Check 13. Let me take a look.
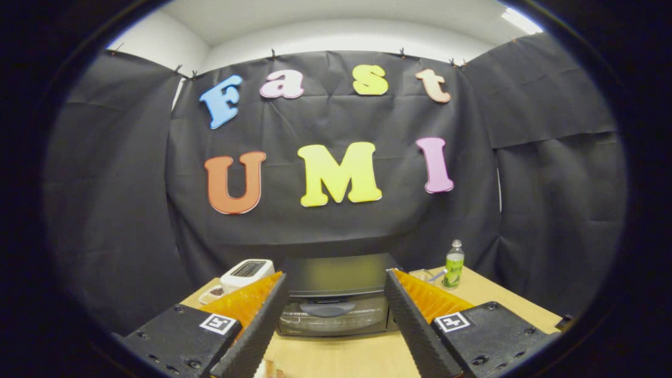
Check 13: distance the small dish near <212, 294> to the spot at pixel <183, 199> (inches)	22
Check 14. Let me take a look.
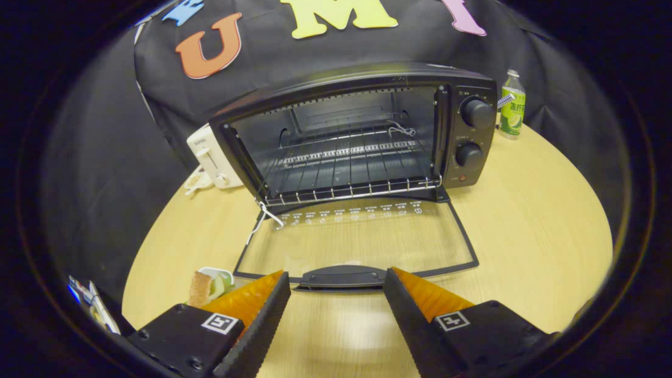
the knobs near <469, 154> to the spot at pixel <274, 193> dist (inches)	11
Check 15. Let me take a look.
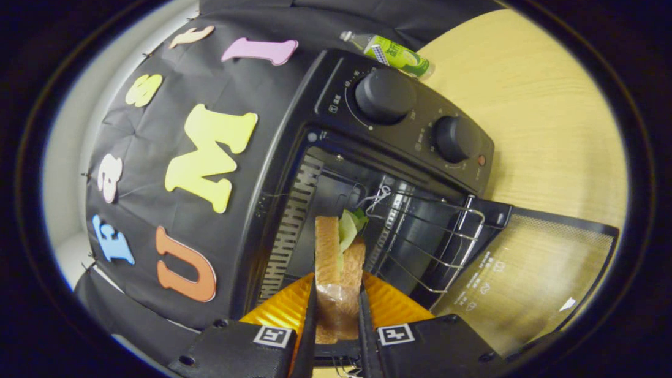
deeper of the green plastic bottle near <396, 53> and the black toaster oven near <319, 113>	green plastic bottle
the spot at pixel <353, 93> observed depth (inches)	4
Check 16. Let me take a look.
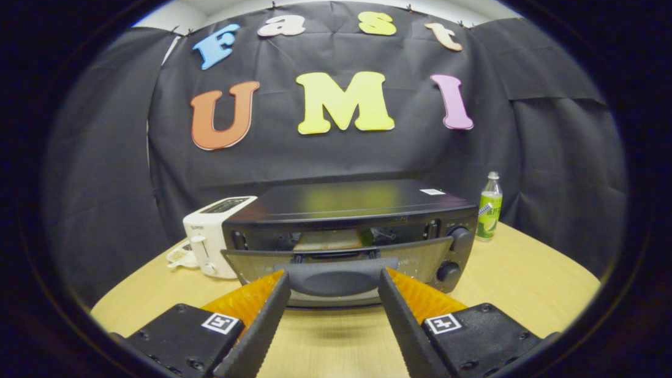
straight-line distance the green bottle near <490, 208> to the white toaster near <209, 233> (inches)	24
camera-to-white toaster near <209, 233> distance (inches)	12
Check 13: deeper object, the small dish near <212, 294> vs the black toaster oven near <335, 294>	small dish
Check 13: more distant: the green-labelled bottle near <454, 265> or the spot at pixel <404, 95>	spot at pixel <404, 95>
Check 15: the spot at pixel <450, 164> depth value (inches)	5
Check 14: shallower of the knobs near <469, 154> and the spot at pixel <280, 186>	knobs near <469, 154>
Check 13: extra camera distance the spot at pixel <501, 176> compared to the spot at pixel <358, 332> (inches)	20
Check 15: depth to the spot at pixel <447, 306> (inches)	5
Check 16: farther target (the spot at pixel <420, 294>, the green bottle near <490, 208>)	green bottle near <490, 208>
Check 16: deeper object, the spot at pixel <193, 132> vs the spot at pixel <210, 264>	spot at pixel <193, 132>
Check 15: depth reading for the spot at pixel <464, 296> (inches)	5
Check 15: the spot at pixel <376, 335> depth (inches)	2
